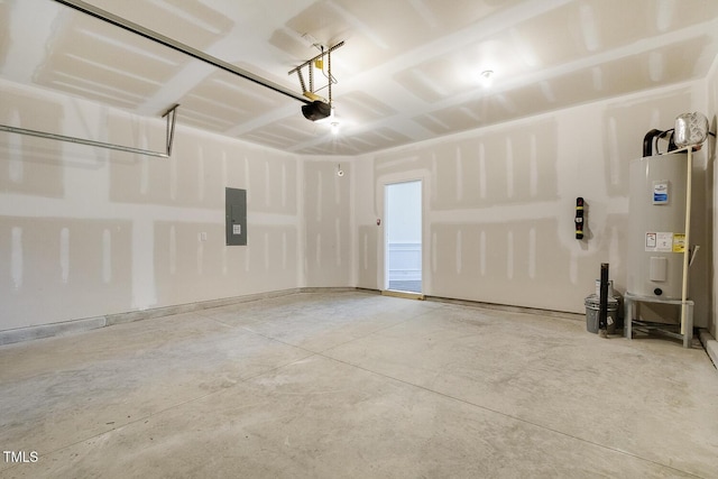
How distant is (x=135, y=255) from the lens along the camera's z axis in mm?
4203

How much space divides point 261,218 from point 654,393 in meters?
5.43

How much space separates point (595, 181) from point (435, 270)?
2574 mm

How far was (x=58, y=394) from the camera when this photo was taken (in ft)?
7.14

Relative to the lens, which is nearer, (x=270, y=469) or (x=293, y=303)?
(x=270, y=469)

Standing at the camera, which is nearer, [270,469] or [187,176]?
[270,469]

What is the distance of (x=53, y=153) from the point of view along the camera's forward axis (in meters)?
3.61

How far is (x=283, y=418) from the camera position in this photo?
1.86 meters

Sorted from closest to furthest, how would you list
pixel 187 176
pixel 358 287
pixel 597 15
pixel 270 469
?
pixel 270 469 → pixel 597 15 → pixel 187 176 → pixel 358 287

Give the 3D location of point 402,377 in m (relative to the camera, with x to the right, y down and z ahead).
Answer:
(0.34, 1.08, 2.40)

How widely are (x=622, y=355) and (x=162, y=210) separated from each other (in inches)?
225

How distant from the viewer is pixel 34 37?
2592 millimetres

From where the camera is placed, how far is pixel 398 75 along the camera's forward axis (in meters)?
3.24

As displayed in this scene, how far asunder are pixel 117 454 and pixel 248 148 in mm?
4833

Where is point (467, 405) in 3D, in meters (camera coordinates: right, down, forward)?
(0.70, 1.08, 1.99)

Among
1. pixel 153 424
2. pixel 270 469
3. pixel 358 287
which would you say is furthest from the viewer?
pixel 358 287

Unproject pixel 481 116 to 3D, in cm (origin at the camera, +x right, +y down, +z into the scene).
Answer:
(174, -175, 436)

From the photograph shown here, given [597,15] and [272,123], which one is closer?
[597,15]

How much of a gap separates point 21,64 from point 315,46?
2.91m

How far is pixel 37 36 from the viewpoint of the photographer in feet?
8.45

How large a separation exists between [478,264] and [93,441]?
4.73 m

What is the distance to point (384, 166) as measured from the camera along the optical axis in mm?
6066

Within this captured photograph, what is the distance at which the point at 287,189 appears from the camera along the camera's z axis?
6102mm
